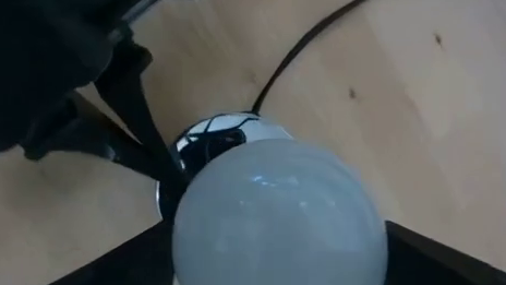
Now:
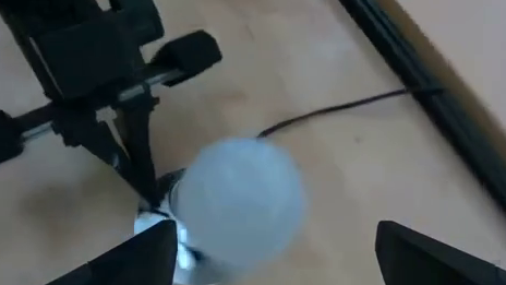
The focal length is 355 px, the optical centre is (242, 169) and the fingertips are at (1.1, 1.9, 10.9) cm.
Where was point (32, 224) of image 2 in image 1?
[29, 209]
